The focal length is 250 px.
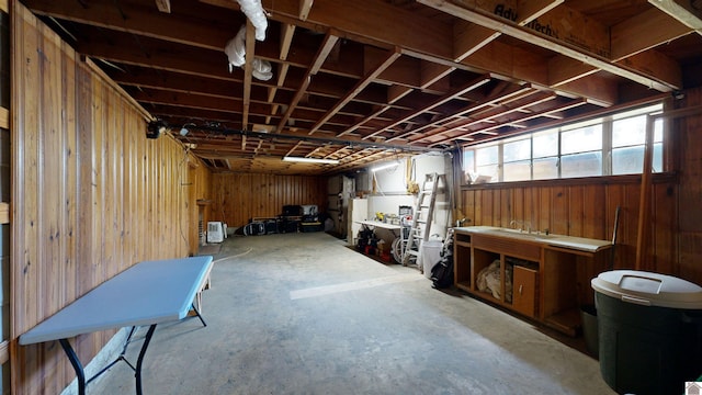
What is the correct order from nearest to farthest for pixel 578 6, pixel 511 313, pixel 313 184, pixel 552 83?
pixel 578 6
pixel 552 83
pixel 511 313
pixel 313 184

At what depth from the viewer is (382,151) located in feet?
17.5

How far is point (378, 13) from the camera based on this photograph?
148cm

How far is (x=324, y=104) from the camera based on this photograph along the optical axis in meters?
2.80

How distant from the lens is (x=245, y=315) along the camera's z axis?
2943 mm

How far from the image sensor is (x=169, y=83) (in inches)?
89.1

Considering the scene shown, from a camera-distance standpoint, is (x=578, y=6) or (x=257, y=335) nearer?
(x=578, y=6)

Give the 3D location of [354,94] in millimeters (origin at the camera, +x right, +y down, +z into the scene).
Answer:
(34, -913, 2246)

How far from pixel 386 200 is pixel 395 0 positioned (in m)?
5.58

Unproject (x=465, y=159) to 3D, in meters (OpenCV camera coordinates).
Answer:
(2.07, -0.68, 4.55)

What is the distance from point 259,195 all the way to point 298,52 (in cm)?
906

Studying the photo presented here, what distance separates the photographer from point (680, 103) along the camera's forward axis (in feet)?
7.36

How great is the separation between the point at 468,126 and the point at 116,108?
3.95 metres

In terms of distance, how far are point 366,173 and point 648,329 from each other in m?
6.82

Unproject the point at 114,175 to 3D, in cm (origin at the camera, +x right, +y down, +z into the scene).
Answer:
(-201, -19, 214)

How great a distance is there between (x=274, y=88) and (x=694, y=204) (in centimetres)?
377

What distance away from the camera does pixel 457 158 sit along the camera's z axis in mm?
4559

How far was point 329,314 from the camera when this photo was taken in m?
2.97

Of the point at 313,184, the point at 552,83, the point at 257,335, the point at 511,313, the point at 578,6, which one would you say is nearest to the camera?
the point at 578,6

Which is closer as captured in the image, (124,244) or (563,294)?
(124,244)

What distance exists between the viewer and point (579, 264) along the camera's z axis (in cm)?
296

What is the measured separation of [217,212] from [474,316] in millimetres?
9250
